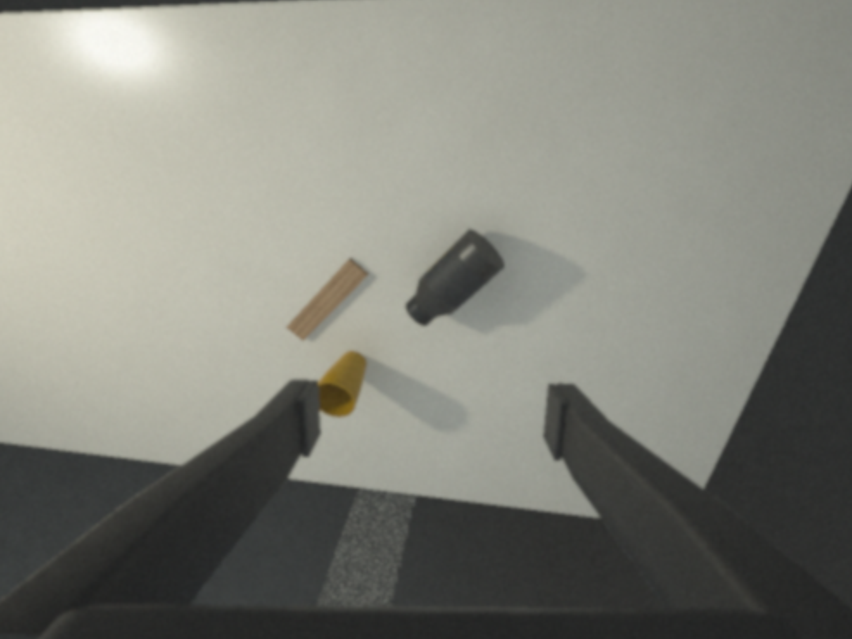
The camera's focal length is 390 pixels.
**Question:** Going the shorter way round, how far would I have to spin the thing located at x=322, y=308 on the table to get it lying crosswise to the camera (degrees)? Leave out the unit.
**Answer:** 47

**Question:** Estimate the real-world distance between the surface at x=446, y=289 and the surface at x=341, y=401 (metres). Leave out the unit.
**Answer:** 0.18

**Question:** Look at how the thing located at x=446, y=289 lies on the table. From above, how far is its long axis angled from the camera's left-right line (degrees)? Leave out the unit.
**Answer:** 49

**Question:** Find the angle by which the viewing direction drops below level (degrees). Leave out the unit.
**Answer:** 57

